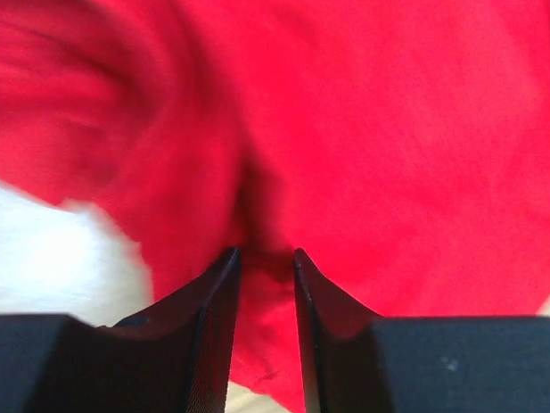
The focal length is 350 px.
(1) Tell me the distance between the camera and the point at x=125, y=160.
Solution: 12.3 cm.
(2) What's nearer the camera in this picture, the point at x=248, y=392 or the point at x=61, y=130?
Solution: The point at x=61, y=130.
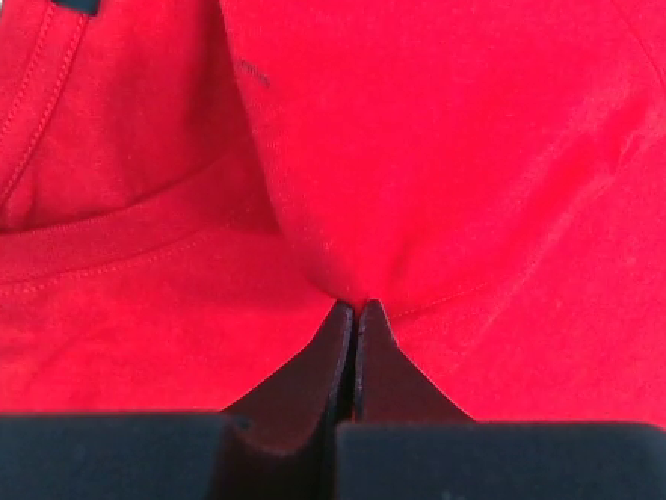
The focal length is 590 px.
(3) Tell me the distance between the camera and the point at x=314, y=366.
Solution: 10.0 cm.
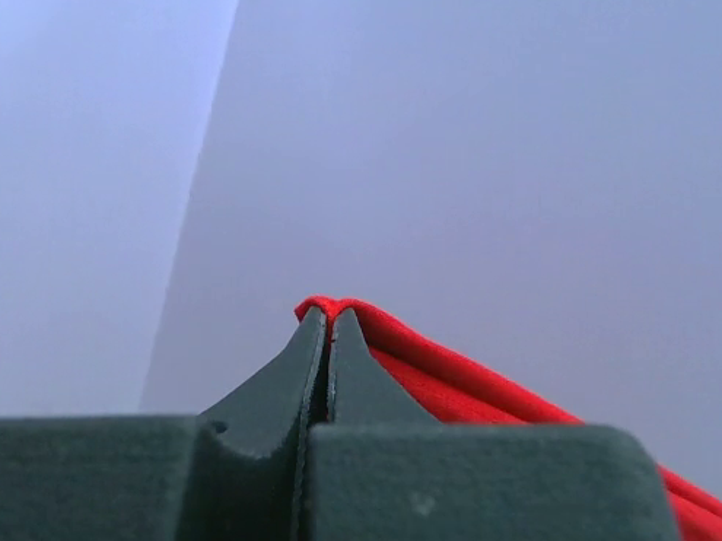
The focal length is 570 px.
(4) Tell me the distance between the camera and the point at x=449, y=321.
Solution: 64.6 cm.
